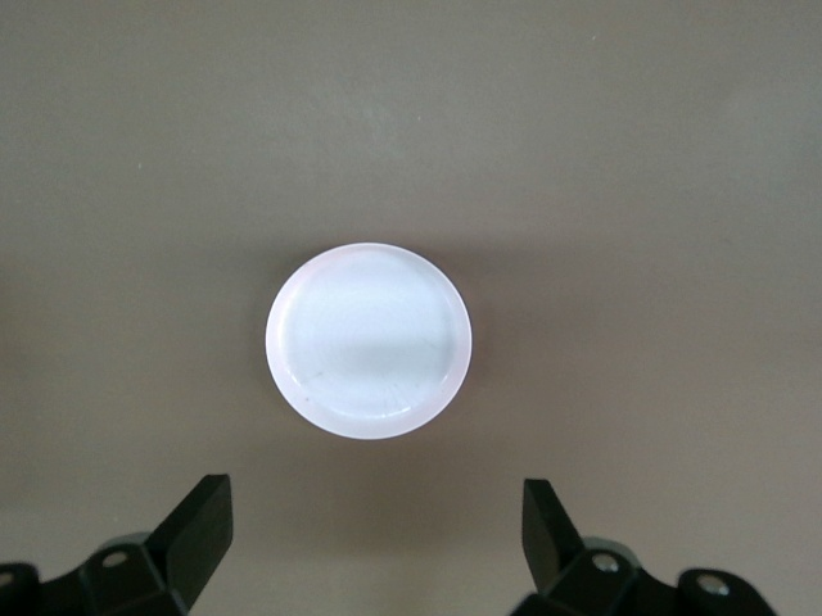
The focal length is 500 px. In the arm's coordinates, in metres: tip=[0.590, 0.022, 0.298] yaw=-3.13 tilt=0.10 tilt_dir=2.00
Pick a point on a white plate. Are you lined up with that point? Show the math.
White plate: pixel (369, 327)
Spot straight below the gripper: (385, 307)
Gap right in the image ≈ -0.015 m
Gap up in the image ≈ -0.019 m
Image right, in the arm's axes = (cos(yaw), sin(yaw)) = (cos(-3.13), sin(-3.13)) = (-1.000, -0.012)
Image up, in the arm's axes = (-sin(yaw), cos(yaw)) = (0.012, -1.000)
Move = gap right × image right + gap up × image up = -0.015 × (-1.000, -0.012) + (-0.019) × (0.012, -1.000) = (0.015, 0.019) m
Target = tip + move = (0.590, 0.022) + (0.015, 0.019) = (0.605, 0.041) m
Distance to move = √(0.015² + 0.019²) = 0.024 m
Lined up (within 0.02 m)? 0.024 ≥ 0.02, so no
